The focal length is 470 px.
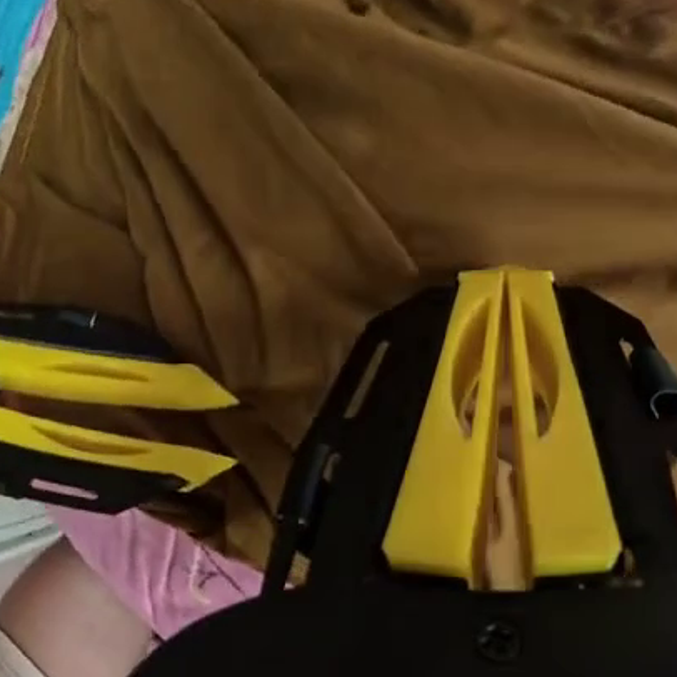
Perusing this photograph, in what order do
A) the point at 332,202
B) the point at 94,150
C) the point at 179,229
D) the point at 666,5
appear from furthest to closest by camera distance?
the point at 94,150 → the point at 179,229 → the point at 332,202 → the point at 666,5

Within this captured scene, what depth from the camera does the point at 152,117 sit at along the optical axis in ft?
0.89

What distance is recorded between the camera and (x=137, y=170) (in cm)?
28.4

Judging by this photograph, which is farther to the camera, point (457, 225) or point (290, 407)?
point (290, 407)

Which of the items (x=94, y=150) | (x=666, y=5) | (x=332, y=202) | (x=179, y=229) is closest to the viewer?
(x=666, y=5)

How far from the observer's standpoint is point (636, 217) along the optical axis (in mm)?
157

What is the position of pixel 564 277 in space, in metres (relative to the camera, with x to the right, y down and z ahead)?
(0.092, -0.024, 0.176)

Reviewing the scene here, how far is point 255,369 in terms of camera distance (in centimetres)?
24.8

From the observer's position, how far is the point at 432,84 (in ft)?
0.60

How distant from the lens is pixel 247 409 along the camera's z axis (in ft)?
0.82

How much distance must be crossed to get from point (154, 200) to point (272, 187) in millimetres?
89

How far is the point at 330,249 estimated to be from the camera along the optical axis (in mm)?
223

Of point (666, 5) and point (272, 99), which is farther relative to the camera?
point (272, 99)

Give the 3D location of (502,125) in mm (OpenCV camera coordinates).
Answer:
(65, -89, 175)

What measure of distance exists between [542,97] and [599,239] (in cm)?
6.4

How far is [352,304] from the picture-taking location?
221mm

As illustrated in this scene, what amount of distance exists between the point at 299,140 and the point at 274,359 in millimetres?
108

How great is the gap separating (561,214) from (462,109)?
0.06 metres

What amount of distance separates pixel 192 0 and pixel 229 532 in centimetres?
30.9

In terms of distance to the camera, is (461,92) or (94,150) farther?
(94,150)

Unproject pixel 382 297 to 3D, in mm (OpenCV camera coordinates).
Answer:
(20, -18, 213)

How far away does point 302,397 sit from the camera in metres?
0.23

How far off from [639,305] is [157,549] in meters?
0.37
